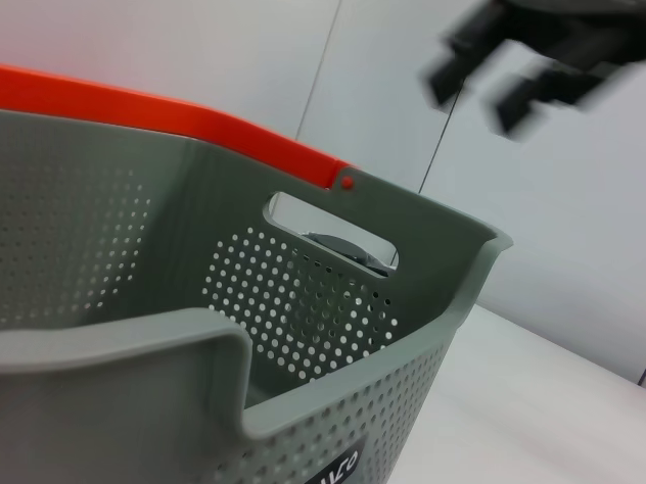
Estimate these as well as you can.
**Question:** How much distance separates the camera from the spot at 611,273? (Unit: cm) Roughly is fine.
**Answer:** around 86 cm

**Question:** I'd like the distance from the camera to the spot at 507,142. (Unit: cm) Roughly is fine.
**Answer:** around 91 cm

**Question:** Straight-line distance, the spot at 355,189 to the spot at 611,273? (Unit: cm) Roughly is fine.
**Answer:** around 57 cm

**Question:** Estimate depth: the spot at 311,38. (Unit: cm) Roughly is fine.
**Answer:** around 59 cm

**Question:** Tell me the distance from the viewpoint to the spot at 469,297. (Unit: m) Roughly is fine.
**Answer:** around 0.31 m

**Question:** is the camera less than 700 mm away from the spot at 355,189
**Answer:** yes

